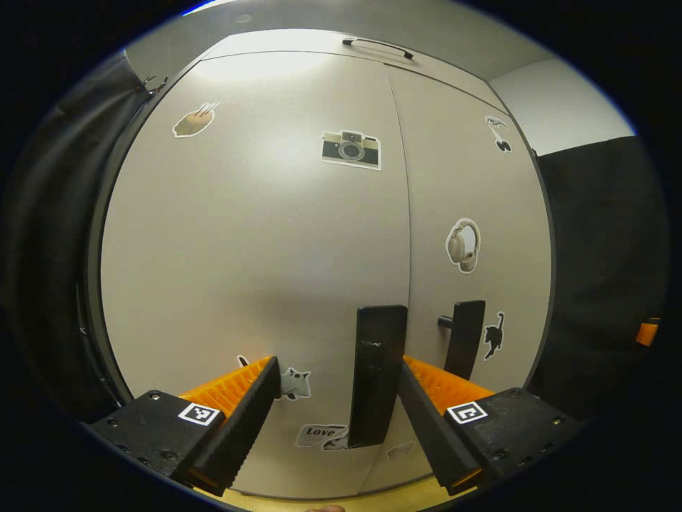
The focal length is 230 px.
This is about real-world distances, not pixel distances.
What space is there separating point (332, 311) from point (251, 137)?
0.536ft

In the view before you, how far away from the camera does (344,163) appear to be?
6.34 inches

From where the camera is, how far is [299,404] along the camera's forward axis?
0.445 feet

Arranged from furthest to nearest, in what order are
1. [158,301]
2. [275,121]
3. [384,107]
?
1. [384,107]
2. [275,121]
3. [158,301]

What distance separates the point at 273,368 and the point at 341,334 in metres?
0.053

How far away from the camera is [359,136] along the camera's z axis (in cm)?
16.7

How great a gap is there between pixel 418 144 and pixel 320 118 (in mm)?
92

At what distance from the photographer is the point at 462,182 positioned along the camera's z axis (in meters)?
0.182

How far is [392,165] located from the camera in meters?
0.169

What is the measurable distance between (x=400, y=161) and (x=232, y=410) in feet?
0.713

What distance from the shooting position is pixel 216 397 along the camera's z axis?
0.074m

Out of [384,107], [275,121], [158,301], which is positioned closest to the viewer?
[158,301]

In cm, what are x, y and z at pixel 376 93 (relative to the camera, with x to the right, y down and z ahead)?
(3.9, -19.3, 17.8)

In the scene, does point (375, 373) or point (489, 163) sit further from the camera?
point (489, 163)

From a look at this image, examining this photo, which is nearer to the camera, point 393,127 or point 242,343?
point 242,343

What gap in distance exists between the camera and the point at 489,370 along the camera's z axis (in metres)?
0.173

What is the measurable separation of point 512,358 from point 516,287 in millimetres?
97

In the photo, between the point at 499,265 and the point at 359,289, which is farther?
the point at 499,265

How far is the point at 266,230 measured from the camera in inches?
5.71

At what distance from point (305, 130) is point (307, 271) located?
0.421 feet

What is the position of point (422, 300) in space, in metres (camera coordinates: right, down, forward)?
(0.062, 0.038, 0.162)

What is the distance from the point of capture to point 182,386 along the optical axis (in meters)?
0.118

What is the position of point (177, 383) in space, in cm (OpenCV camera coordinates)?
(-12.9, 11.5, 11.8)
